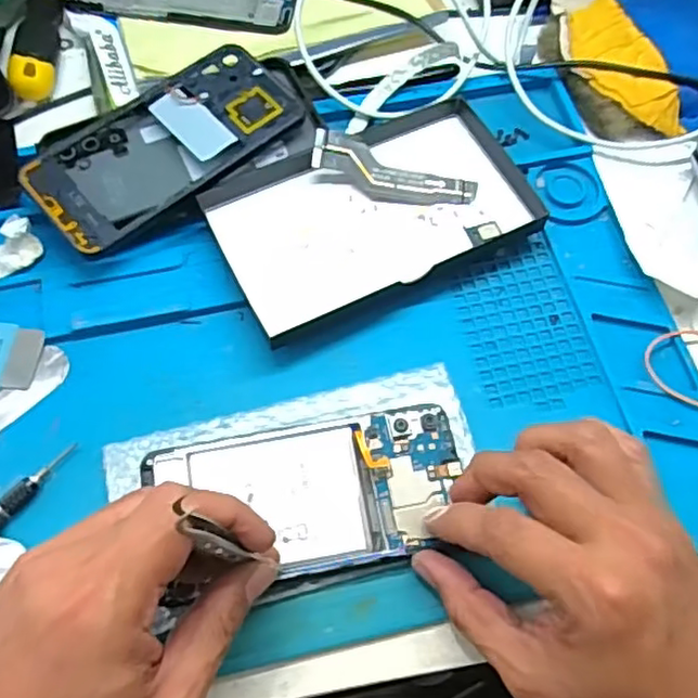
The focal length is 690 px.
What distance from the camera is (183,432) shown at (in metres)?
0.352

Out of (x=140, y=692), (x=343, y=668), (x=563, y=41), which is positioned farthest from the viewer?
(x=563, y=41)

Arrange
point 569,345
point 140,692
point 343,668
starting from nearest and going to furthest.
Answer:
1. point 140,692
2. point 343,668
3. point 569,345

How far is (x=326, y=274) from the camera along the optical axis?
15.17 inches

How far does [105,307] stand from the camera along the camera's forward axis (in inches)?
14.98

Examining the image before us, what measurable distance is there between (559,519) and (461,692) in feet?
0.404

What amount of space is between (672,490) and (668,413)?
41 millimetres

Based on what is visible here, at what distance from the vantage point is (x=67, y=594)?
22.6 centimetres

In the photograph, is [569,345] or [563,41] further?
[563,41]

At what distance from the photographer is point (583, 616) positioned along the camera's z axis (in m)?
0.247

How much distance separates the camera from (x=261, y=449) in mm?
342

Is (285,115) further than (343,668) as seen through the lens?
Yes

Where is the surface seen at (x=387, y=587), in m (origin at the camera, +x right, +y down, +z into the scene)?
(0.018, 0.114, 0.327)

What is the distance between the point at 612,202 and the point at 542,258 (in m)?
0.060

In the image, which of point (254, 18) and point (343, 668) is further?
point (254, 18)

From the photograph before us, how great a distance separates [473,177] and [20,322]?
0.276 m

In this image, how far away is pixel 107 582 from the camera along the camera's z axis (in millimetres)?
227

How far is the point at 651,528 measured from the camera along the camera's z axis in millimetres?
262

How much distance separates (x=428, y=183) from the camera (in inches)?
16.33

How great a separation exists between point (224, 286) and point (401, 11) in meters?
0.233

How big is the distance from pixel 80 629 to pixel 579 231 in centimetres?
34.3

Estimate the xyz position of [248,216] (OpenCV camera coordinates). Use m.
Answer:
(-0.059, -0.078, 0.403)

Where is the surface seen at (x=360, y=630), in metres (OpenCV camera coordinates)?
(0.005, 0.131, 0.321)
